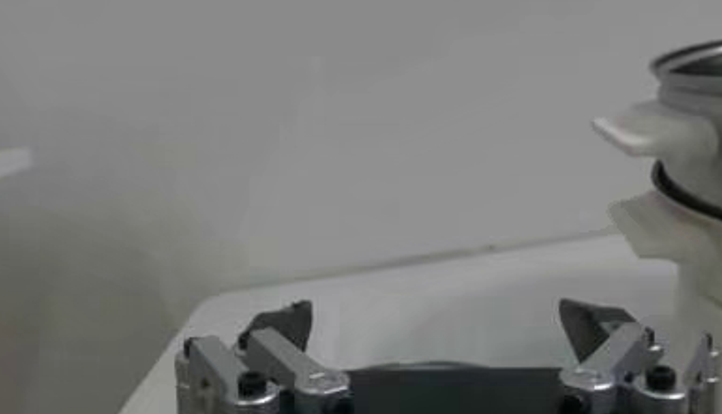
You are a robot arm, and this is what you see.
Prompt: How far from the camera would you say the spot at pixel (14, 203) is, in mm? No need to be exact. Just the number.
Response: 740

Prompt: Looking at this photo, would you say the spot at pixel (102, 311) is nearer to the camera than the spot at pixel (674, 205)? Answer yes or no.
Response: No.

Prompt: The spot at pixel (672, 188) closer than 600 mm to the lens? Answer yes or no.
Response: Yes.

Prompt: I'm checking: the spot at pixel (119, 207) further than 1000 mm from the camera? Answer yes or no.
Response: No.

